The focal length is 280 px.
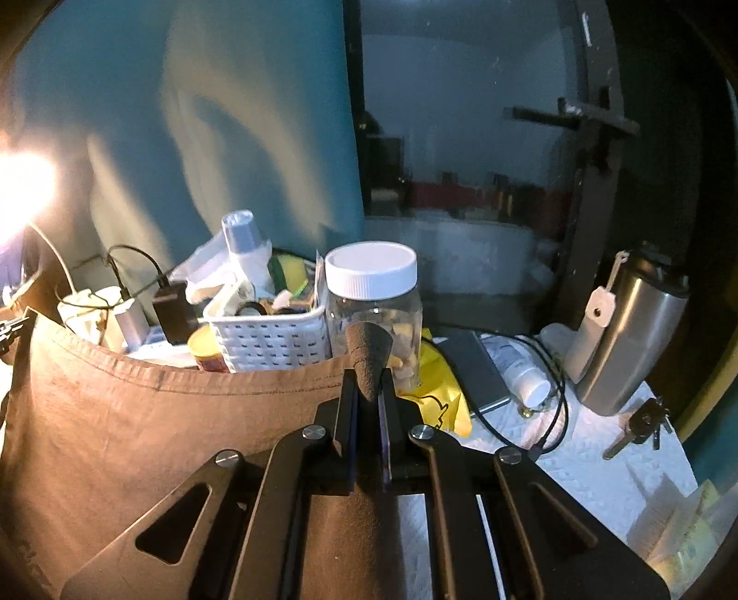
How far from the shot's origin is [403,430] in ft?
0.256

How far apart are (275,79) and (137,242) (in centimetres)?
25.3

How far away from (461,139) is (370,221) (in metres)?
0.150

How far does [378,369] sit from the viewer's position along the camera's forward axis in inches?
4.64

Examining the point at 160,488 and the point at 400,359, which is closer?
the point at 160,488

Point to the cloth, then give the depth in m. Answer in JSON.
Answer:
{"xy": [161, 438], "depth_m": 0.130}

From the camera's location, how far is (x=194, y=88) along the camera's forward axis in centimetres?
15.7

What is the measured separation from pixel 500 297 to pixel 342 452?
0.386m

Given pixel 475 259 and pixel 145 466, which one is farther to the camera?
pixel 475 259

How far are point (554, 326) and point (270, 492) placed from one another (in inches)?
14.34

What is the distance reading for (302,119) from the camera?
0.572ft

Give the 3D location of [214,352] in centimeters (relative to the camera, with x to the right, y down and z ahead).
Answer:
(-14.2, 4.6, 24.3)

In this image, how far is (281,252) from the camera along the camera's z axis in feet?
0.819

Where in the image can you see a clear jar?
[376, 304]

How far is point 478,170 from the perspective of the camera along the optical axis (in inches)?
11.83

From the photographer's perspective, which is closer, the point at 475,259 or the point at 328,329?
the point at 328,329

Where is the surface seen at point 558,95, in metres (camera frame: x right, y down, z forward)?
(0.233, -0.251, 0.213)

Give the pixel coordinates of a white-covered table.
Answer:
(599, 480)

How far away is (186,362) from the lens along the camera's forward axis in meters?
0.291

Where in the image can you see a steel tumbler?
[622,341]

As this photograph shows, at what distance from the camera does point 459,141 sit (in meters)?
0.279

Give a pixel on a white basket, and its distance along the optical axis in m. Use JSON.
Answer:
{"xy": [270, 334], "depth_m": 0.202}
